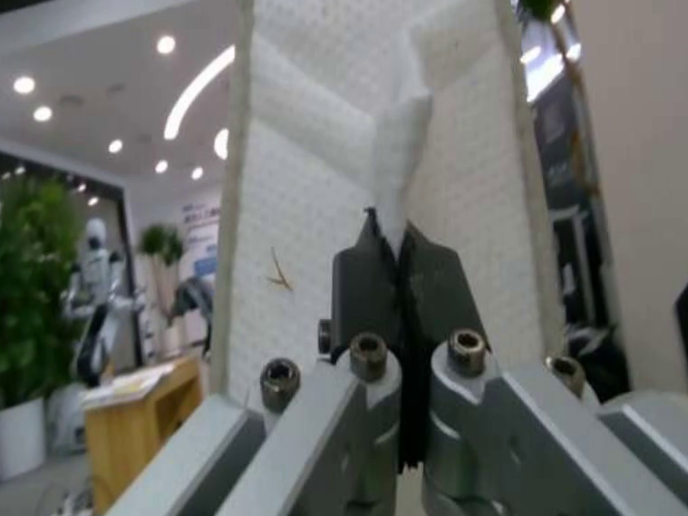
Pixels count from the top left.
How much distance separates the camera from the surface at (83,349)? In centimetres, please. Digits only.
303.0

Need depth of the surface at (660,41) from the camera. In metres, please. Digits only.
1.302

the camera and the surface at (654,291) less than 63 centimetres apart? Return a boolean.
false

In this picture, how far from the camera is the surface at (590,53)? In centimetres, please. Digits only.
166.0

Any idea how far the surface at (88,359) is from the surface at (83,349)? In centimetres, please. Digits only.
12.0

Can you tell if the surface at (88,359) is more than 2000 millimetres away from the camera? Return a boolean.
true

